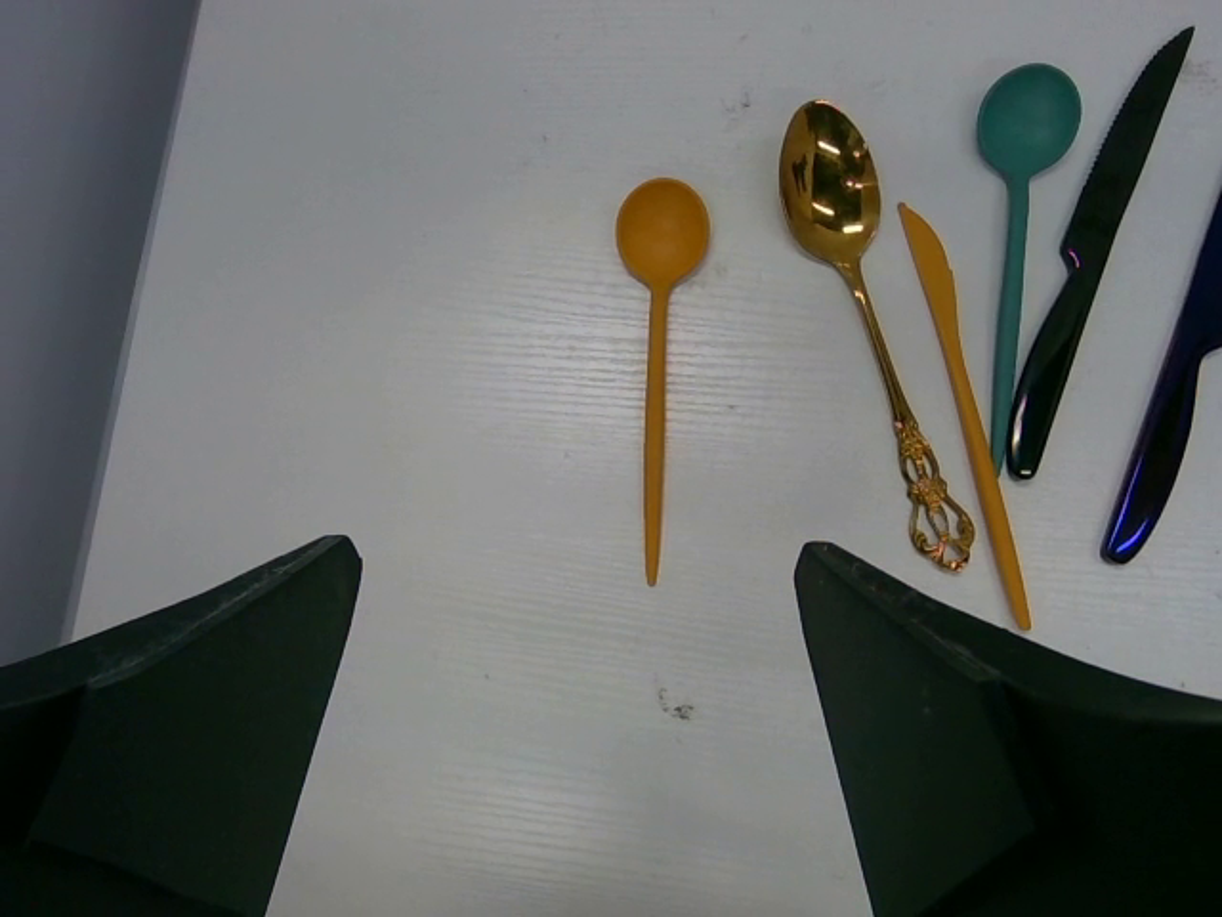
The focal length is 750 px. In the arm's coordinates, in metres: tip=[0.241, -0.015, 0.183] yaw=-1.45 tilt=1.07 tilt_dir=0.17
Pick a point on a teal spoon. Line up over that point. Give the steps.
Teal spoon: at (1028, 119)
Where the gripper would land: (628, 584)
Offset right in the picture ≈ 0.173 m
Offset up in the picture ≈ 0.194 m
Picture right, in the arm's axes = (cos(yaw), sin(yaw)) = (cos(-1.45), sin(-1.45)) = (0.121, -0.993)
Picture up, in the arm's axes = (-sin(yaw), cos(yaw)) = (0.993, 0.121)
Move = offset right × picture right + offset up × picture up = 0.173 × (0.121, -0.993) + 0.194 × (0.993, 0.121) = (0.214, -0.148) m
Goal = tip + move = (0.241, -0.015) + (0.214, -0.148) = (0.455, -0.163) m
Length of the move = √(0.214² + (-0.148)²) = 0.260 m
Lined up before the move (within 0.02 m)? 0.260 ≥ 0.02, so no
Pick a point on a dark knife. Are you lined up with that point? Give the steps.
Dark knife: at (1114, 176)
Where the gripper would land: (628, 584)
Offset right in the picture ≈ 0.210 m
Offset up in the picture ≈ 0.171 m
Picture right, in the arm's axes = (cos(yaw), sin(yaw)) = (cos(-1.45), sin(-1.45)) = (0.121, -0.993)
Picture up, in the arm's axes = (-sin(yaw), cos(yaw)) = (0.993, 0.121)
Move = offset right × picture right + offset up × picture up = 0.210 × (0.121, -0.993) + 0.171 × (0.993, 0.121) = (0.195, -0.188) m
Goal = tip + move = (0.241, -0.015) + (0.195, -0.188) = (0.436, -0.203) m
Length of the move = √(0.195² + (-0.188)²) = 0.271 m
Lined up (within 0.02 m)? 0.271 ≥ 0.02, so no
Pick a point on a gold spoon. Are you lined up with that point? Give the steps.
Gold spoon: at (829, 182)
Where the gripper would land: (628, 584)
Offset right in the picture ≈ 0.086 m
Offset up in the picture ≈ 0.165 m
Picture right, in the arm's axes = (cos(yaw), sin(yaw)) = (cos(-1.45), sin(-1.45)) = (0.121, -0.993)
Picture up, in the arm's axes = (-sin(yaw), cos(yaw)) = (0.993, 0.121)
Move = offset right × picture right + offset up × picture up = 0.086 × (0.121, -0.993) + 0.165 × (0.993, 0.121) = (0.174, -0.065) m
Goal = tip + move = (0.241, -0.015) + (0.174, -0.065) = (0.415, -0.080) m
Length of the move = √(0.174² + (-0.065)²) = 0.186 m
Lined up (within 0.02 m)? 0.186 ≥ 0.02, so no
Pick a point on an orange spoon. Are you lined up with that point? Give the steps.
Orange spoon: at (663, 218)
Where the gripper would land: (628, 584)
Offset right in the picture ≈ 0.017 m
Offset up in the picture ≈ 0.157 m
Picture right, in the arm's axes = (cos(yaw), sin(yaw)) = (cos(-1.45), sin(-1.45)) = (0.121, -0.993)
Picture up, in the arm's axes = (-sin(yaw), cos(yaw)) = (0.993, 0.121)
Move = offset right × picture right + offset up × picture up = 0.017 × (0.121, -0.993) + 0.157 × (0.993, 0.121) = (0.158, 0.002) m
Goal = tip + move = (0.241, -0.015) + (0.158, 0.002) = (0.399, -0.013) m
Length of the move = √(0.158² + 0.002²) = 0.158 m
Lined up (within 0.02 m)? 0.158 ≥ 0.02, so no
